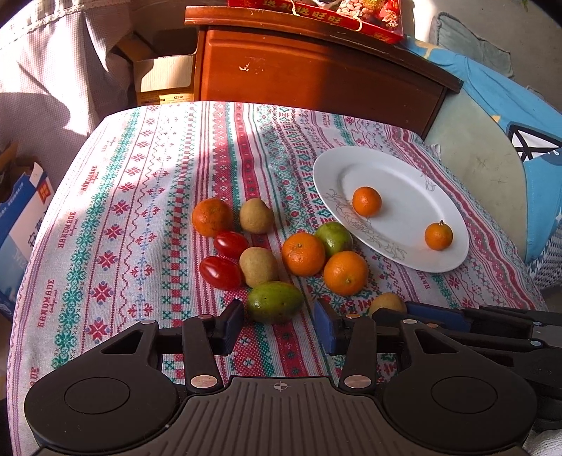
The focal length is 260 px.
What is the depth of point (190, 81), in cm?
43.0
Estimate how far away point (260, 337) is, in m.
0.160
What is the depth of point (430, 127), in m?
0.449
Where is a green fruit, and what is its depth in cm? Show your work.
Pixel: (275, 301)
Opposite edges: (275, 281), (275, 323)
Apparent span = 323 - 281 = 42 px
True span ~ 2.7 cm
Depth = focal length * true span / apparent span = 260 * 2.7 / 42 = 16.7 cm
